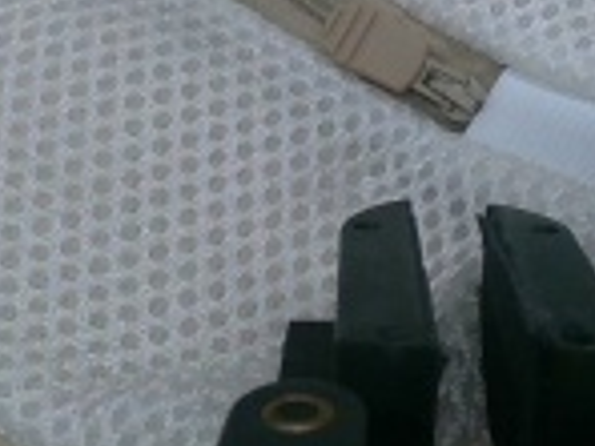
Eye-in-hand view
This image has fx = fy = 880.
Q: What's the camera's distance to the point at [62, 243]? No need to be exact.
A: 4 in
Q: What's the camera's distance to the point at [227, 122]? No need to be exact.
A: 5 in
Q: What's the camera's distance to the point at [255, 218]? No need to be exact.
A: 5 in
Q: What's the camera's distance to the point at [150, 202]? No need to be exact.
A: 5 in
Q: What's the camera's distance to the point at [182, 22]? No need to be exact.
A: 5 in
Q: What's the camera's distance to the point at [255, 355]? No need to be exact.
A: 4 in
